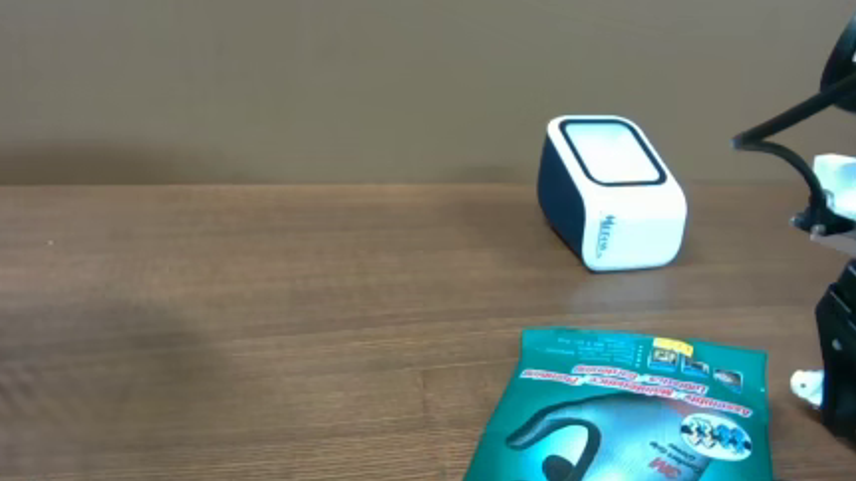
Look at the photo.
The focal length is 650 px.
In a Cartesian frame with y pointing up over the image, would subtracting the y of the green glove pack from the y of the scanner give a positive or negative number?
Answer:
positive
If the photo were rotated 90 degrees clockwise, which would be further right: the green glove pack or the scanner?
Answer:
the scanner
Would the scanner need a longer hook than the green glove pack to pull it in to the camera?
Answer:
yes
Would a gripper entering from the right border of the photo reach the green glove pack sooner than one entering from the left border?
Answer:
yes
